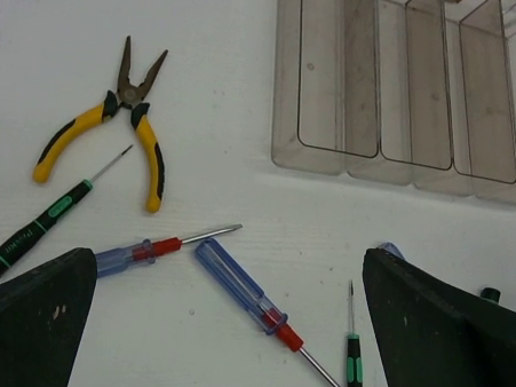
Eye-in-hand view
To get the yellow-handled pliers at (129, 97) more centred, should the arm rotate the camera a bit left?
Yes

Someone who gets it wrong says the black-and-green screwdriver at (25, 238) is on which side of the gripper in the camera view, left or right?
Right

With x set to the yellow-handled pliers at (129, 97)'s center column, would img[:, x:] contain the black-and-green screwdriver at (25, 238)'s center?
No

If y grows downward from the top of the photo, does the yellow-handled pliers at (129, 97) have a bigger y than the black-and-green screwdriver at (25, 238)?
No

